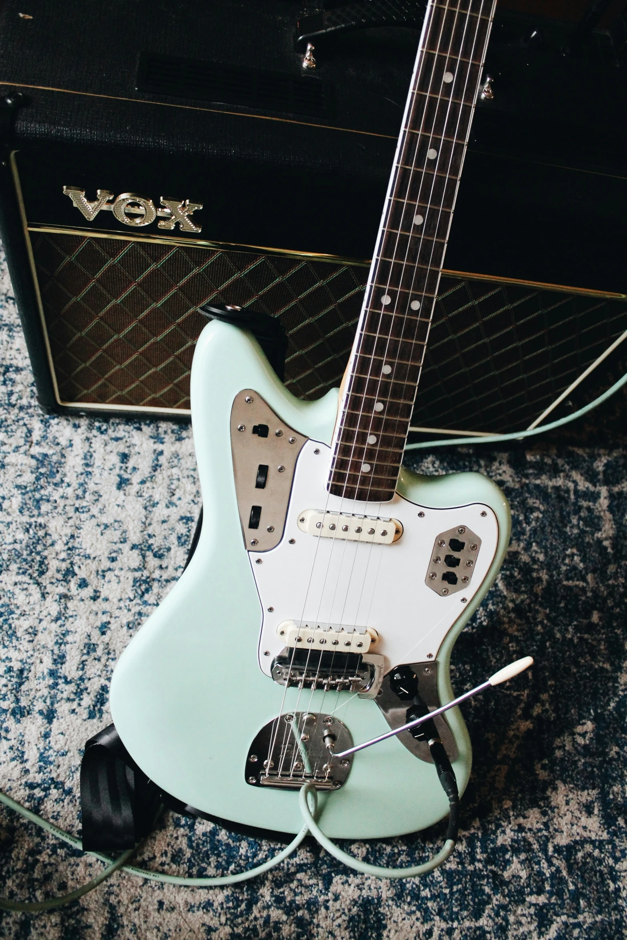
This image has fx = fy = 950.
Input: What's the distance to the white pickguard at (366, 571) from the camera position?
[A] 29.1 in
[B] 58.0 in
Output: A
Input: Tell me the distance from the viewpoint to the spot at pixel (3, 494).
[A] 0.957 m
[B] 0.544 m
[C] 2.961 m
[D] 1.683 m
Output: A
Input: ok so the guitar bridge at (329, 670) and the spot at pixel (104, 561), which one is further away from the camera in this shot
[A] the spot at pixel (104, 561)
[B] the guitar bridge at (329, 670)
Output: A
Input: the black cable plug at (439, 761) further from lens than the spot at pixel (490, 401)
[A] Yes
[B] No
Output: B
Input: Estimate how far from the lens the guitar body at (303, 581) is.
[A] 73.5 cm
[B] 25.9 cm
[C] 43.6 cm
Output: A
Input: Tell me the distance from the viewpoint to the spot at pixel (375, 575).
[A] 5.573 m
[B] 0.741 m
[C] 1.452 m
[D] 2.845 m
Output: B
